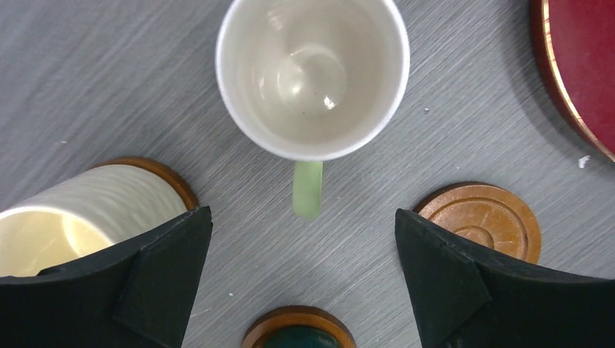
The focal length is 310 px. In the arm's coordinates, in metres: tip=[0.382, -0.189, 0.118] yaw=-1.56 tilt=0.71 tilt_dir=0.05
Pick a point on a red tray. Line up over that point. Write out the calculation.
Red tray: pixel (573, 23)
Going straight down, the gripper lands at: (303, 208)
Offset right in the image ≈ 0.188 m
Offset up in the image ≈ 0.113 m
Image right, in the arm's axes = (cos(yaw), sin(yaw)) = (cos(-1.56), sin(-1.56)) = (0.011, -1.000)
Image up, in the arm's axes = (-sin(yaw), cos(yaw)) = (1.000, 0.011)
Move = offset right × image right + offset up × image up = 0.188 × (0.011, -1.000) + 0.113 × (1.000, 0.011) = (0.115, -0.187) m
Goal = tip + move = (0.382, -0.189) + (0.115, -0.187) = (0.497, -0.376) m
Distance to move = √(0.115² + (-0.187)²) = 0.220 m
Lined up to begin with (within 0.02 m)? 0.220 ≥ 0.02, so no
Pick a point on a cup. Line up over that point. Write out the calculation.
Cup: pixel (312, 54)
Going straight down, the gripper lands at: (303, 208)
Offset right in the image ≈ 0.003 m
Offset up in the image ≈ 0.091 m
Image right, in the arm's axes = (cos(yaw), sin(yaw)) = (cos(-1.56), sin(-1.56)) = (0.011, -1.000)
Image up, in the arm's axes = (-sin(yaw), cos(yaw)) = (1.000, 0.011)
Move = offset right × image right + offset up × image up = 0.003 × (0.011, -1.000) + 0.091 × (1.000, 0.011) = (0.091, -0.002) m
Goal = tip + move = (0.382, -0.189) + (0.091, -0.002) = (0.473, -0.191) m
Distance to move = √(0.091² + (-0.002)²) = 0.091 m
Lined up to begin with (within 0.02 m)? 0.091 ≥ 0.02, so no
